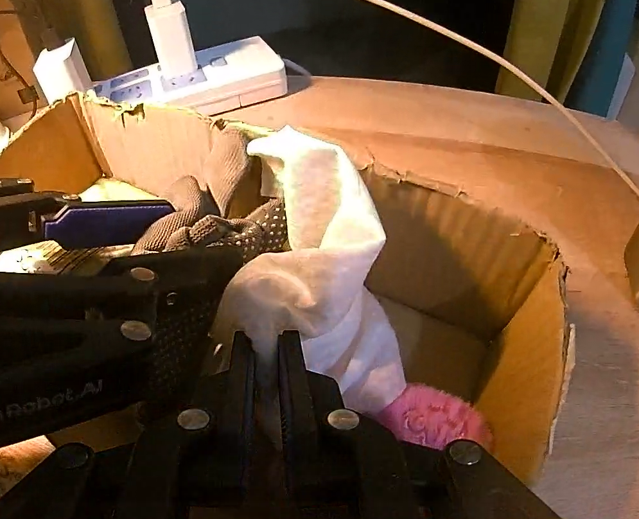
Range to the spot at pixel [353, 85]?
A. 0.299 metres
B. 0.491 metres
A
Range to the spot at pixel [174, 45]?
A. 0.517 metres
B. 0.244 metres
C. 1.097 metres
B
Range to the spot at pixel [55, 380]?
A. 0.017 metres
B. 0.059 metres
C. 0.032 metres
B
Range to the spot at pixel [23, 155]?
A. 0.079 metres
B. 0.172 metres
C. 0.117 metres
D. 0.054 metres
B
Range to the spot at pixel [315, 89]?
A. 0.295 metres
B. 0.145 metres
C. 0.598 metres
A
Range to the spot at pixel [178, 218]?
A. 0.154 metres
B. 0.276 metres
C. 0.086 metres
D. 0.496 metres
A
